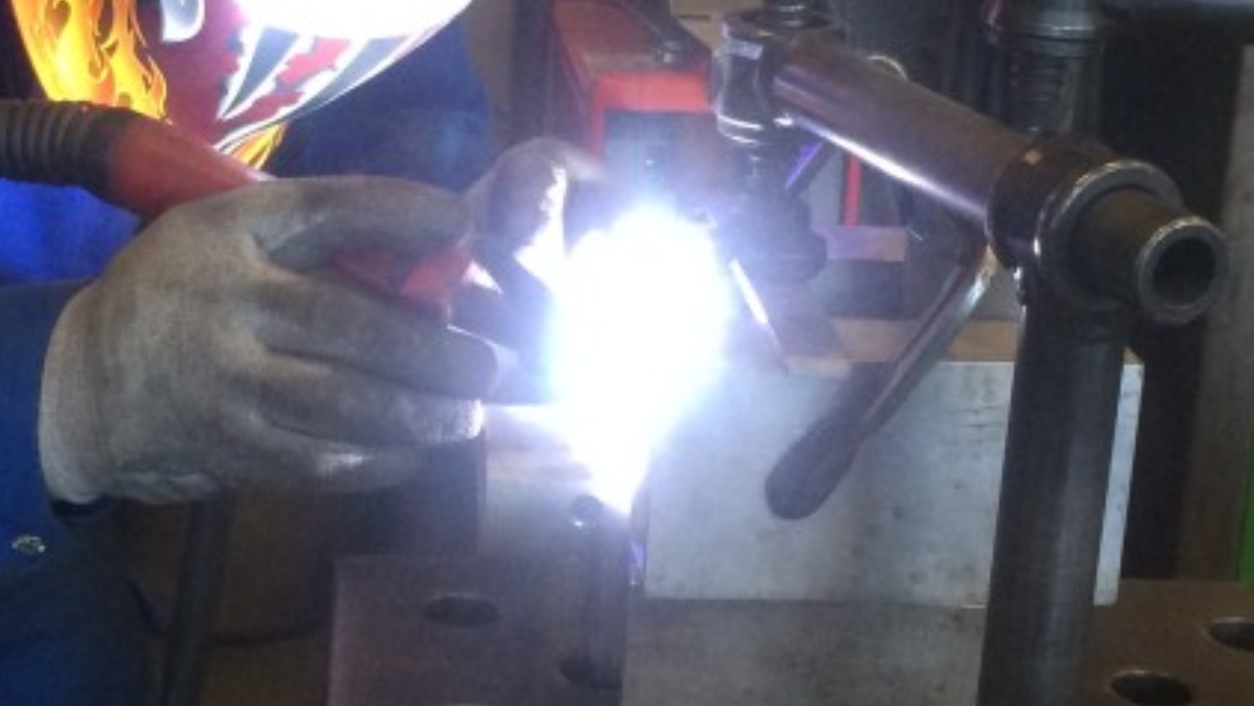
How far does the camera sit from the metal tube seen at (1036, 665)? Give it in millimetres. 1324 millimetres or so.
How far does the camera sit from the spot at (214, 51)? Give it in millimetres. 1443 millimetres or so.
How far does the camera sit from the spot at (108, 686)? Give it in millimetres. 1730 millimetres or so.
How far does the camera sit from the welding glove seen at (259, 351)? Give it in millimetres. 1278 millimetres or so.
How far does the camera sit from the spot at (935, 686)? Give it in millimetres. 1438 millimetres or so.
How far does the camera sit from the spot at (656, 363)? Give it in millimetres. 1409 millimetres or so.
